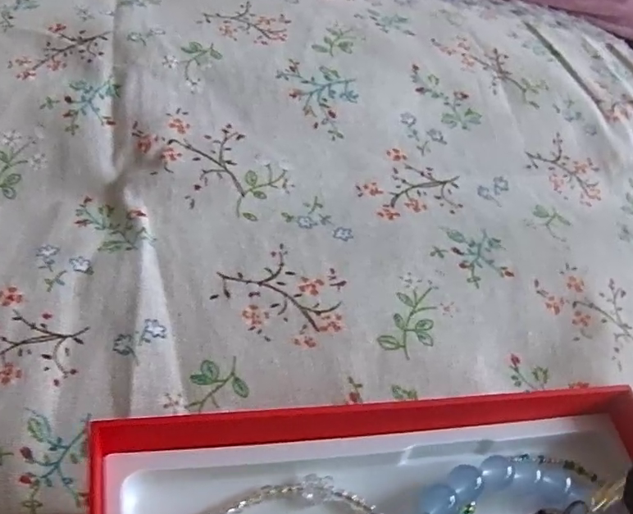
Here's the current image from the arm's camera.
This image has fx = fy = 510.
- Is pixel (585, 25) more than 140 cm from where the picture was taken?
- no
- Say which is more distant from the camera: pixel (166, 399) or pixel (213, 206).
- pixel (213, 206)
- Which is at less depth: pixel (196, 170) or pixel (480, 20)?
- pixel (196, 170)
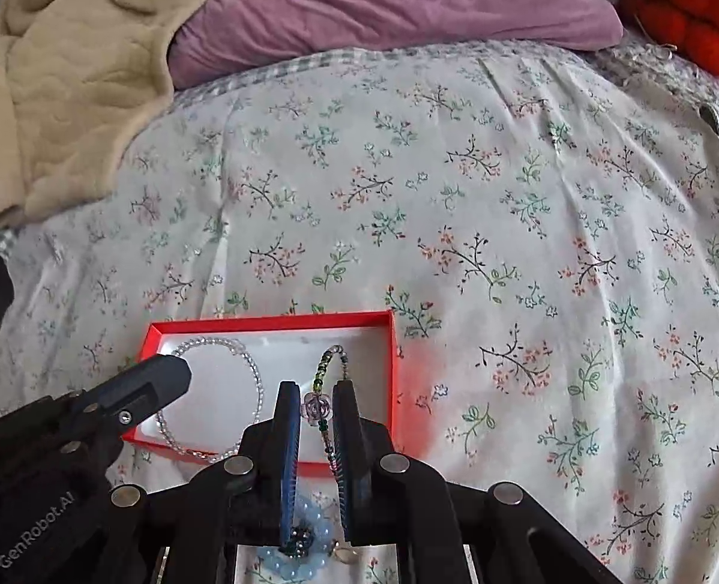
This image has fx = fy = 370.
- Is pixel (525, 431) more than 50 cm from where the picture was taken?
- no
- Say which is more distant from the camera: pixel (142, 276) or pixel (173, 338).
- pixel (142, 276)
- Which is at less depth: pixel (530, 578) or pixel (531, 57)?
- pixel (530, 578)
